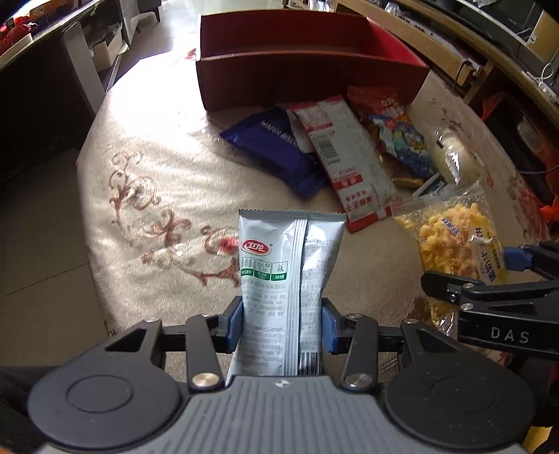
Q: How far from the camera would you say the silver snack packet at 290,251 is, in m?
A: 0.147 m
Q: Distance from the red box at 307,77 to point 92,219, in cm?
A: 25.7 cm
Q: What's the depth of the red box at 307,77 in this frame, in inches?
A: 9.1 in
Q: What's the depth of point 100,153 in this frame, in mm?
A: 225 mm
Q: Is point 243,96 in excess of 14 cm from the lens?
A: yes
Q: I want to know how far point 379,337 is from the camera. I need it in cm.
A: 9.1 cm
